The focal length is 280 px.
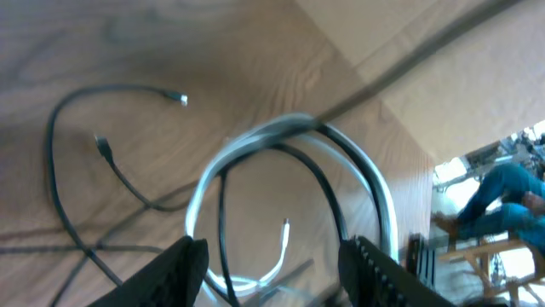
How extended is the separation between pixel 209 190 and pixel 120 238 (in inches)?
4.70

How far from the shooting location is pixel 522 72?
2.115 feet

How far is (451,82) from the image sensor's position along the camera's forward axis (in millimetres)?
721

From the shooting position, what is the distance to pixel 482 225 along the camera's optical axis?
5.287 ft

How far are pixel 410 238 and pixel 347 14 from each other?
58.5 cm

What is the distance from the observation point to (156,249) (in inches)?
11.92

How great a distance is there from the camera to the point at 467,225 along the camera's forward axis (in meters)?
1.744

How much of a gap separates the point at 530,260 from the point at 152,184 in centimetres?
215.8

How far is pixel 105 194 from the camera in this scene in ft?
0.973

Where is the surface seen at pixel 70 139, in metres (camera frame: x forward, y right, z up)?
(0.299, -0.223, 0.016)

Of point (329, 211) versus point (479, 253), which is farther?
point (479, 253)

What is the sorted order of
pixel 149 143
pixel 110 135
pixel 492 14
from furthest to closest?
pixel 492 14
pixel 149 143
pixel 110 135

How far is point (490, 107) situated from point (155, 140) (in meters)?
0.810

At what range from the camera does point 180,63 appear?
0.437 m

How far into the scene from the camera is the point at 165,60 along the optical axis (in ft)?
1.383

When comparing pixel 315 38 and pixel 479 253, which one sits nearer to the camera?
pixel 315 38

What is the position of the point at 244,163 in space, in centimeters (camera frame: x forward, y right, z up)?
(42.8, -4.6, -1.5)

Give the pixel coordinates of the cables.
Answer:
(289, 146)
